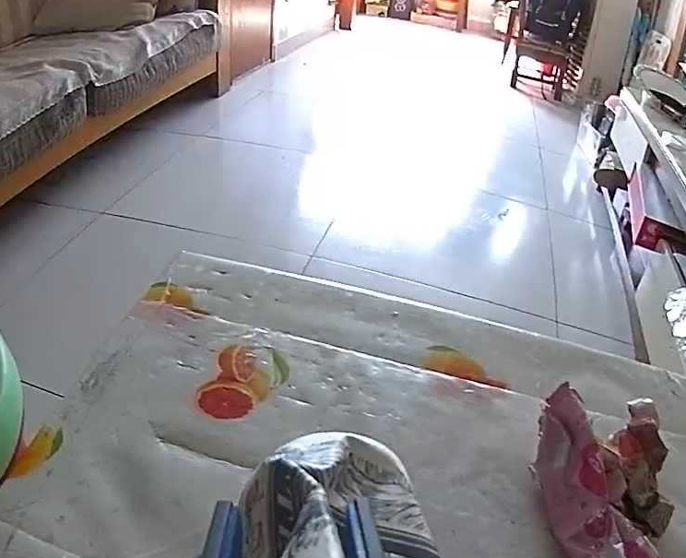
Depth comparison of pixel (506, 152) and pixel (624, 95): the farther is pixel (506, 152).
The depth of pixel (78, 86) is 1.30 m.
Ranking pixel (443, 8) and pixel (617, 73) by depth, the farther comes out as pixel (443, 8).
